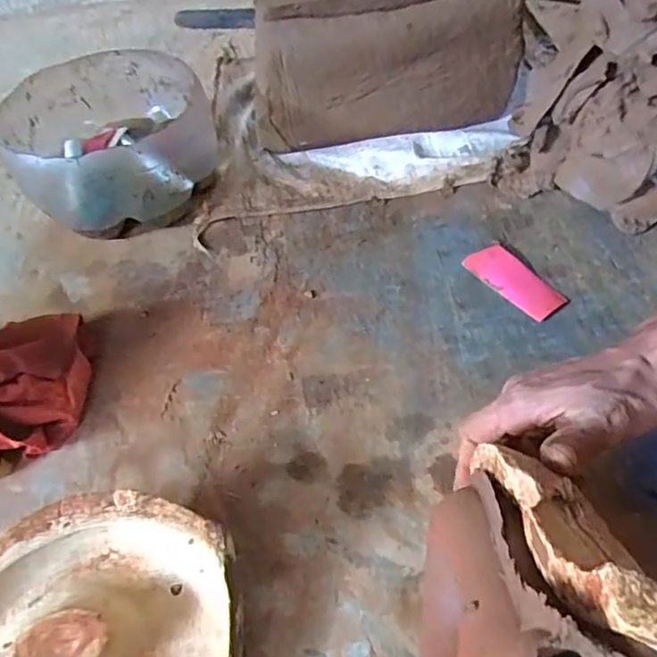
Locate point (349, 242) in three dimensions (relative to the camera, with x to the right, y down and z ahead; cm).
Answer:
(2.4, -9.9, 65.1)

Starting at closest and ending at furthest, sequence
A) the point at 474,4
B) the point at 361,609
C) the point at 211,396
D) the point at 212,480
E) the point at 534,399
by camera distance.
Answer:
the point at 534,399 < the point at 361,609 < the point at 212,480 < the point at 211,396 < the point at 474,4

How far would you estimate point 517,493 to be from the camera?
27.3 centimetres

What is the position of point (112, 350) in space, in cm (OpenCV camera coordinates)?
(-22.5, 2.3, 59.5)

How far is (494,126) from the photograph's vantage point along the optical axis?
736 millimetres

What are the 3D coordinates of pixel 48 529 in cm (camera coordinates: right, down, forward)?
(-20.2, 14.5, 40.8)

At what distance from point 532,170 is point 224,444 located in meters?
0.476

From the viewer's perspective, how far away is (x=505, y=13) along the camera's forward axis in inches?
25.49

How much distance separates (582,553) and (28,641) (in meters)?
0.352

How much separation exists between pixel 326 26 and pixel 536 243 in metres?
0.337

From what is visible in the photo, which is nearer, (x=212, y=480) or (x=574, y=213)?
(x=212, y=480)

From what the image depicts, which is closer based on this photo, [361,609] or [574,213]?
[361,609]

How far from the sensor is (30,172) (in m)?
0.606

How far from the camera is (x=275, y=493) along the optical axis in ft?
1.575

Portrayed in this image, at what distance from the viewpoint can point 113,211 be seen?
2.118 feet

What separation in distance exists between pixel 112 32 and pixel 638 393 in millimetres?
1158

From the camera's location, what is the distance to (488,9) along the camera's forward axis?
637mm

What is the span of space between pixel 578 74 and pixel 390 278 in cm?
30.1

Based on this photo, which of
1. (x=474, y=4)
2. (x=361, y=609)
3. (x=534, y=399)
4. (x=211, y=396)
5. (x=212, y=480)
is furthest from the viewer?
(x=474, y=4)

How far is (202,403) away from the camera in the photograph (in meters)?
0.542

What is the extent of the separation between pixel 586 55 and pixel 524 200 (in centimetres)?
15.8

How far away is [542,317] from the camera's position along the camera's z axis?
1.842 feet

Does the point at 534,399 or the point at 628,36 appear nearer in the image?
the point at 534,399
